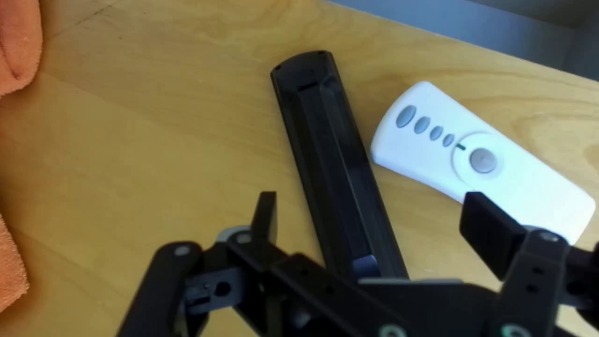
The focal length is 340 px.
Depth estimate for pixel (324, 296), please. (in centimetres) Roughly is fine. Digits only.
8
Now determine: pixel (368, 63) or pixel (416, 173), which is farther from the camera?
pixel (368, 63)
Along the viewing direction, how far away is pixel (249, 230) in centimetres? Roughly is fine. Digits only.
12
